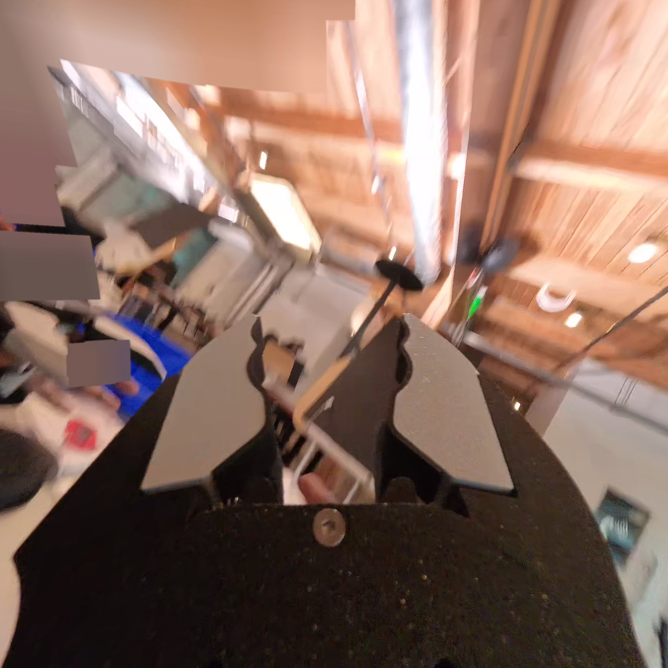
As far as I can tell, the spot at pixel (44, 391) is 0.42 metres from the camera.
In camera coordinates, the spot at pixel (542, 257) has a depth of 3.03 metres.
Between the spot at pixel (656, 512) and the spot at pixel (523, 84), the object deeper in the scene is the spot at pixel (656, 512).
The distance of the spot at pixel (567, 387) from the spot at pixel (656, 512) is about 1.60 metres.
Measured in 3D, the distance from the spot at pixel (357, 215) to the spot at pixel (542, 257) is 2.29 metres.
Relative to the spot at pixel (326, 518), the spot at pixel (357, 215) is further back by 3.90 metres.
Relative to the camera, the spot at pixel (567, 387) sits at a depth of 3.97 metres.
